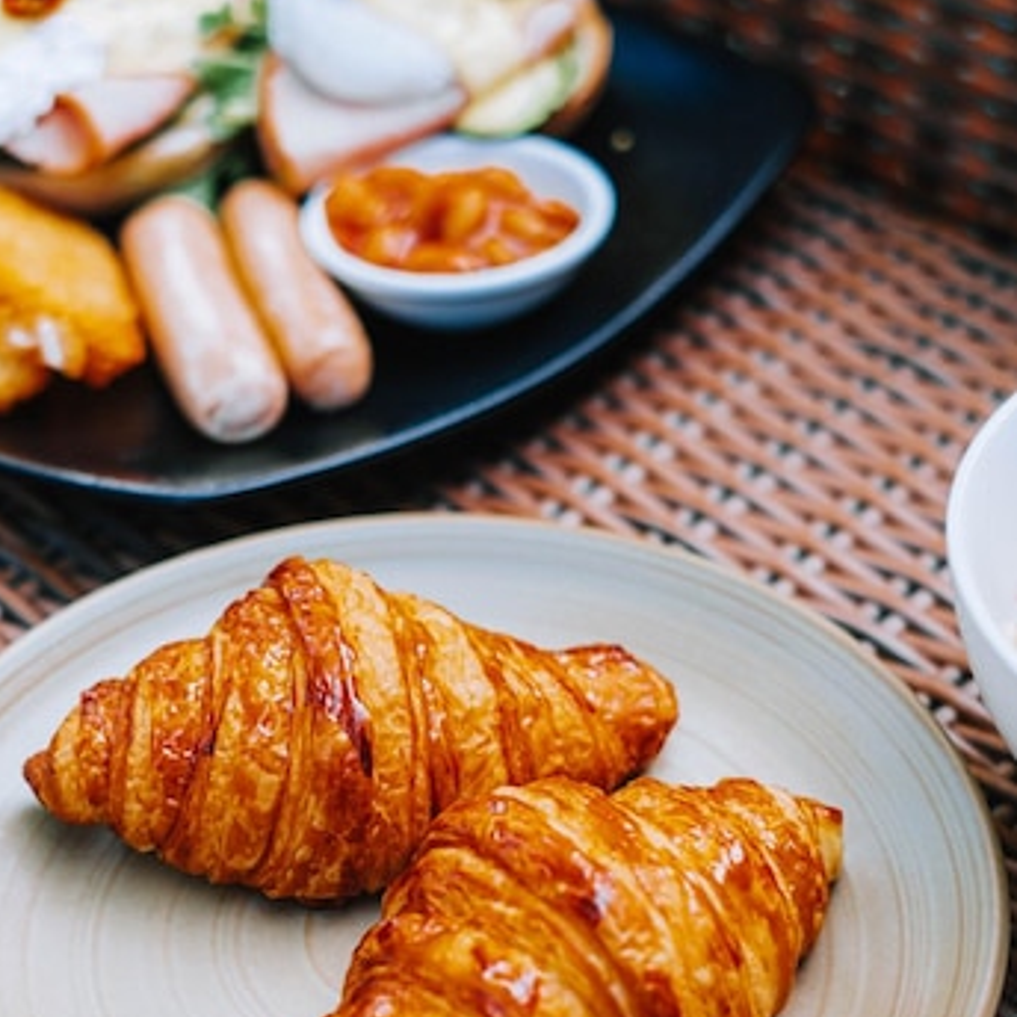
- Longest dimension, the white ceramic bowl located at [477, 285] vs the croissant with flaky layers located at [338, 734]: which is greater? Reply in plain English.
- Physically, out of the croissant with flaky layers located at [338, 734] and the white ceramic bowl located at [477, 285], the larger is the croissant with flaky layers.
- What's the range from the camera to the croissant with flaky layers located at [338, 734]? Reply in plain English.
- Along the camera's viewing axis, the croissant with flaky layers located at [338, 734] is 67.6 cm out.
- Which is further off, the breakfast food platter located at [249, 977] or the white ceramic bowl located at [477, 285]? Reply in plain English.
- For the breakfast food platter located at [249, 977] versus the white ceramic bowl located at [477, 285], the deeper object is the white ceramic bowl.
- How wide does the croissant with flaky layers located at [338, 734] measure? Reply in plain English.
- The span of the croissant with flaky layers located at [338, 734] from edge to edge is 6.9 cm.
